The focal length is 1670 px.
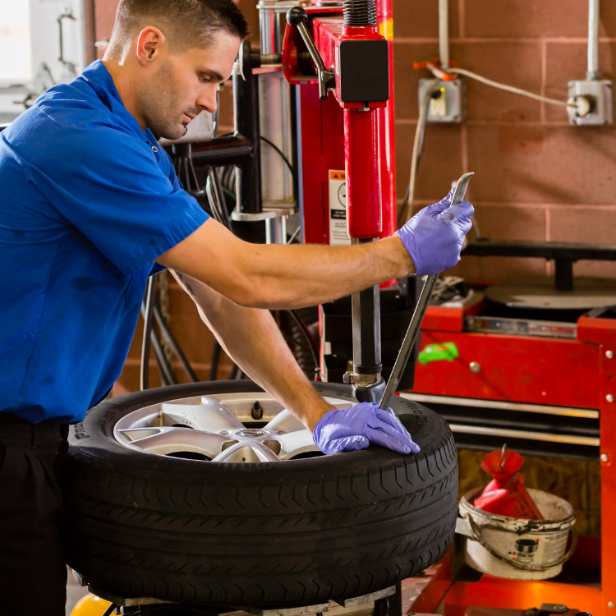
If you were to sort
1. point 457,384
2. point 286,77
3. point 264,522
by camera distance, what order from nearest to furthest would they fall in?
point 264,522, point 286,77, point 457,384

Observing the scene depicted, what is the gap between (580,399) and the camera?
13.4 feet

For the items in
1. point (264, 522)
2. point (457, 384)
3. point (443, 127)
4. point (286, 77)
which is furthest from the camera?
point (443, 127)

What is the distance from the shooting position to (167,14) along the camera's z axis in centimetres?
243

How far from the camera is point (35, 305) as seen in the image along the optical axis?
2.31 m

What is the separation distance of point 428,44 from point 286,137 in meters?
1.57

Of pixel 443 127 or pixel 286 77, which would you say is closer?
pixel 286 77

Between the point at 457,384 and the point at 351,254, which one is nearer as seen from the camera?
the point at 351,254

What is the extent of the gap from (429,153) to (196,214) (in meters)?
3.08

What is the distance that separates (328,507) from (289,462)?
0.47ft

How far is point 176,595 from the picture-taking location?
230 cm

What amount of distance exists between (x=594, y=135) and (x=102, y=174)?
2.96 metres

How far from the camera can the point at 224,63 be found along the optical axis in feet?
8.27

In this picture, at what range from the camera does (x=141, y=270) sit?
2.51m

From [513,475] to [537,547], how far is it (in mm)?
206

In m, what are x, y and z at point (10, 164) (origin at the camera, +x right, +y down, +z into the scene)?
(-0.41, -0.20, 2.30)

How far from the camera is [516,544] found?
4112mm

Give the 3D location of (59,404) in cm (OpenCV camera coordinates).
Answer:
(-35, 14, 238)

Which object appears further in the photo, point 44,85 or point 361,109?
point 44,85

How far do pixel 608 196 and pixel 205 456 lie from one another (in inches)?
90.8

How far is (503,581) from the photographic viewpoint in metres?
4.25

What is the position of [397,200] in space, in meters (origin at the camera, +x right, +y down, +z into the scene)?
(0.29, -0.35, 5.42)

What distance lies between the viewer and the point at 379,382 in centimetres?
280
